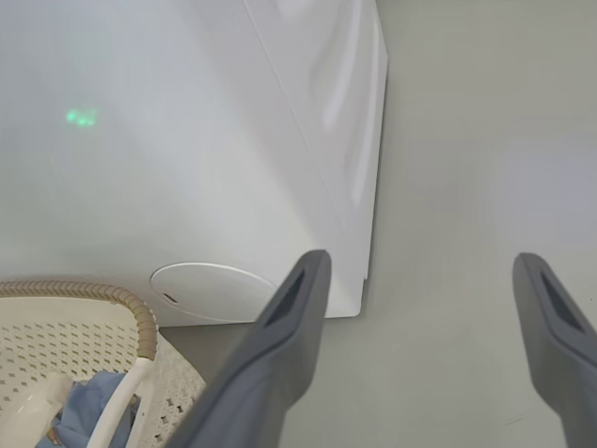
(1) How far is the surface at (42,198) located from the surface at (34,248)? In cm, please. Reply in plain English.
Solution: The Euclidean distance from the surface at (42,198) to the surface at (34,248) measures 7.3 cm.
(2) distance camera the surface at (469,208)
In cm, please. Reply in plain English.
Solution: Seen from the camera, the surface at (469,208) lies at a depth of 45.6 cm.
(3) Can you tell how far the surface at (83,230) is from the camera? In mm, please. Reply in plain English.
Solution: The surface at (83,230) sits 353 mm from the camera.
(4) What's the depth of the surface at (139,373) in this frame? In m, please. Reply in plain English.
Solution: Measured from the camera, the surface at (139,373) is 0.309 m away.
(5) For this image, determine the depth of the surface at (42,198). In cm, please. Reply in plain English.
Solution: The camera sees the surface at (42,198) at a depth of 33.0 cm.
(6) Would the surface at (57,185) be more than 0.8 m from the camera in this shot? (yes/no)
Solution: No
